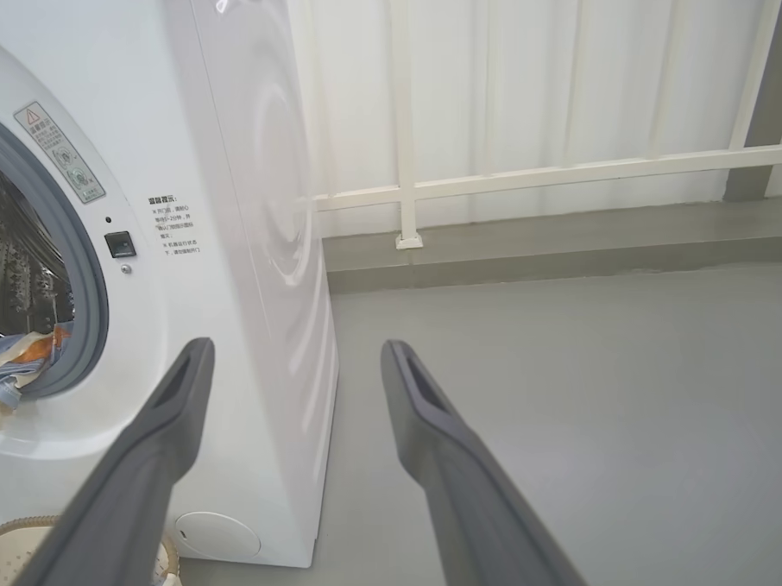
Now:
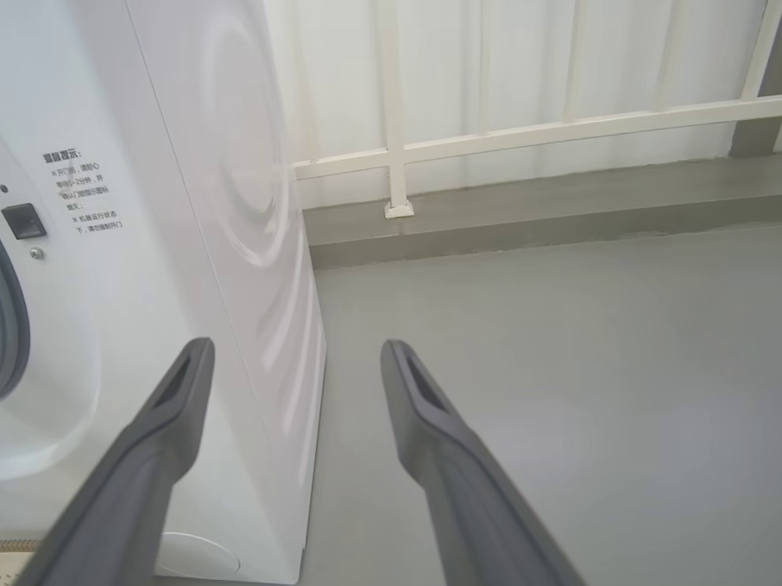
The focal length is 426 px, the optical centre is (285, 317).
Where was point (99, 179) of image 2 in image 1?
[187, 217]
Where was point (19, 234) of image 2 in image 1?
[114, 254]
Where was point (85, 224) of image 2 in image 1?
[172, 249]
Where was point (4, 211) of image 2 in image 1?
[106, 236]
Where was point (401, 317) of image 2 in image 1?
[410, 339]
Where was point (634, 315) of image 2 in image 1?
[625, 344]
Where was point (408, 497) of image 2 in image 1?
[412, 498]
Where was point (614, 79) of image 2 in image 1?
[610, 129]
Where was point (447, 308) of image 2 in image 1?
[452, 333]
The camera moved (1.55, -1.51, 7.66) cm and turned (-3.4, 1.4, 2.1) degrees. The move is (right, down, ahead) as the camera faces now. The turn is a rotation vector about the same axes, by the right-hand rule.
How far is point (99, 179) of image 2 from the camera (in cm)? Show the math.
Match in image 1: (187, 217)
Lens distortion: small
With the camera's turn undone = (187, 217) rotated by (3.4, -1.4, -2.1) degrees = (170, 193)
Shift in x = 170 - 99 = 71 px
Pixels from centre = 170 - 285 = -115 px
Depth = (focal length * move right - pixels from centre * move ahead) / shift = (426 * 1.55 - (-115) * 7.66) / 71 = (660.3 - (-880.9)) / 71 = 1541.2 / 71 = 21.7 cm
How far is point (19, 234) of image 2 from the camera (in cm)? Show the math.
Match in image 1: (114, 254)
Lens distortion: small
With the camera's turn undone = (114, 254) rotated by (3.4, -1.4, -2.1) degrees = (97, 234)
Shift in x = 97 - 19 = 78 px
Pixels from centre = 97 - 285 = -188 px
Depth = (focal length * move right - pixels from centre * move ahead) / shift = (426 * 1.55 - (-188) * 7.66) / 78 = (660.3 - (-1440.08)) / 78 = 2100.38 / 78 = 26.9 cm
